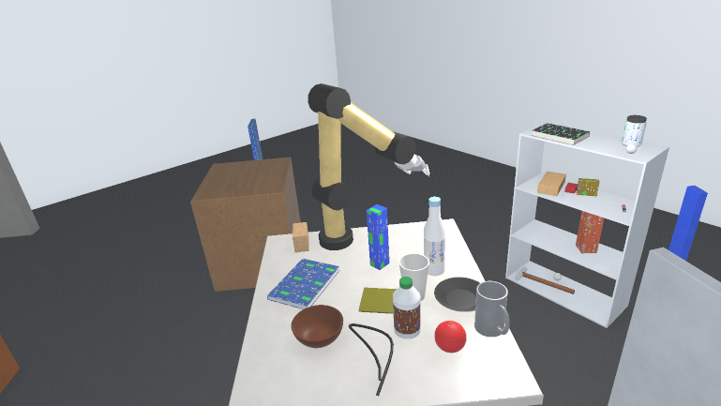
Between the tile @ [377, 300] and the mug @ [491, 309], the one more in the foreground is the mug.
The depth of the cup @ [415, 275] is 113 cm.
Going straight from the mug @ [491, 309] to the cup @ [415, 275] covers 20 cm.
